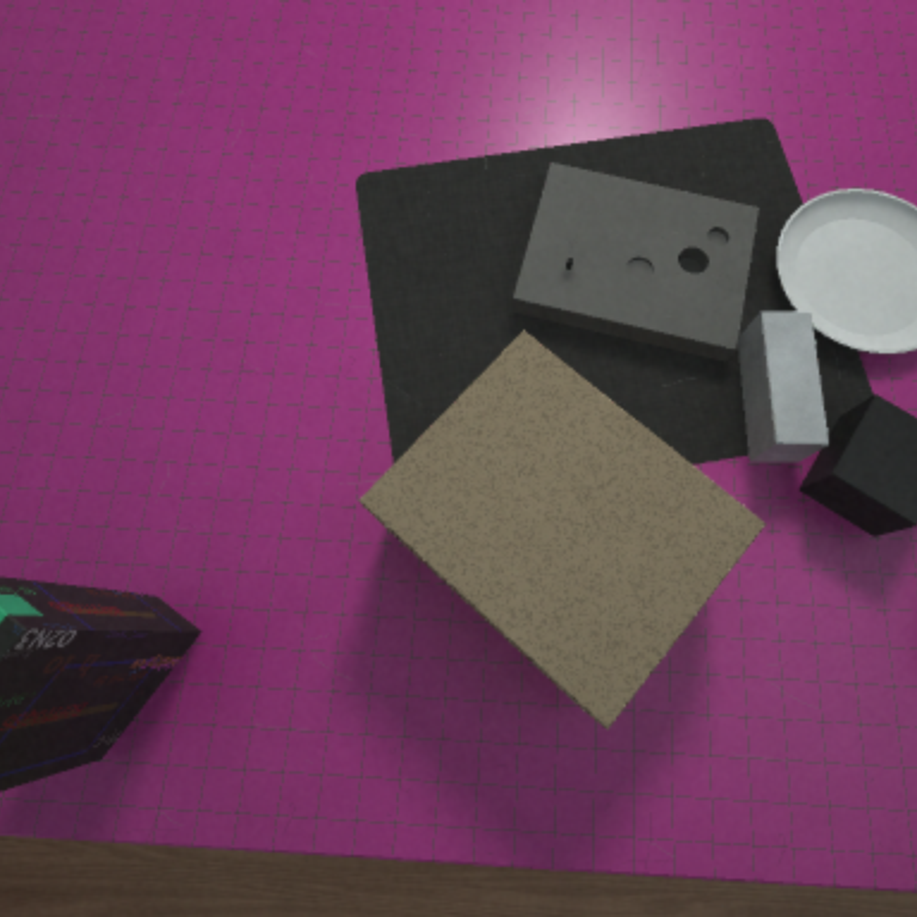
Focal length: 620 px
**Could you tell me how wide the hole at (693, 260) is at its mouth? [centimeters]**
2.2 cm

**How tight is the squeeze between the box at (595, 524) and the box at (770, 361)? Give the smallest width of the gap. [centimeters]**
6.6 cm

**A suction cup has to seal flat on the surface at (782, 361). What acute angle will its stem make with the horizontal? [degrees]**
89 degrees

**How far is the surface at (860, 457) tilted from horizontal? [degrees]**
1 degree

